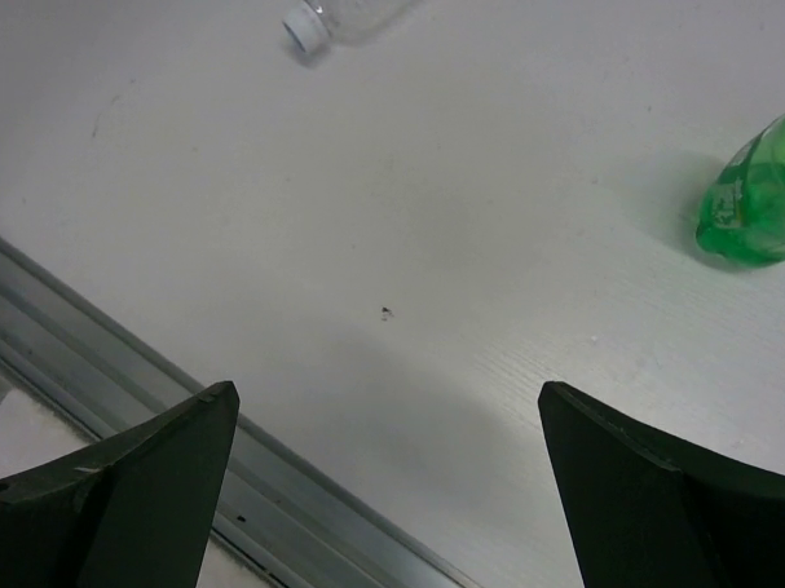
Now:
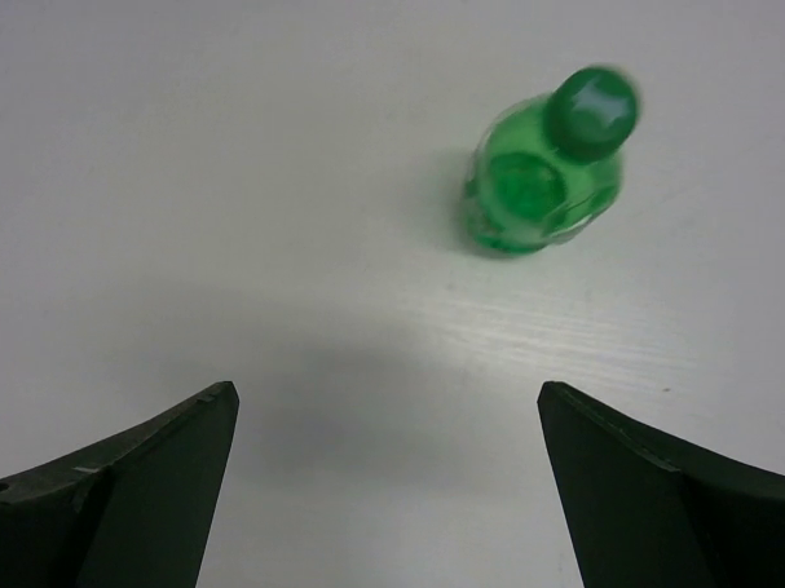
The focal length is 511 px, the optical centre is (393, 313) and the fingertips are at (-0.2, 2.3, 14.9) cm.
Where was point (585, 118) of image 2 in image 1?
out of view
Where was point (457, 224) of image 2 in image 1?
[685, 230]
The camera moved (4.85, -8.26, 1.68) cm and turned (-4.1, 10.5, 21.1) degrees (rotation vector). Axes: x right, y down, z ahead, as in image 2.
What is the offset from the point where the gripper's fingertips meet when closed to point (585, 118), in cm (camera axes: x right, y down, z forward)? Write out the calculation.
Same point in image 1: out of view, so can't triangulate
Depth ≈ 17.7 cm
Right of the camera ≈ 6.7 cm
Down from the camera ≈ -6.9 cm
Offset = (right, down, depth) - fingertips = (6.7, -6.9, 17.7) - (-0.2, 2.3, 14.9) = (6.9, -9.2, 2.8) cm
Between the fingers? no
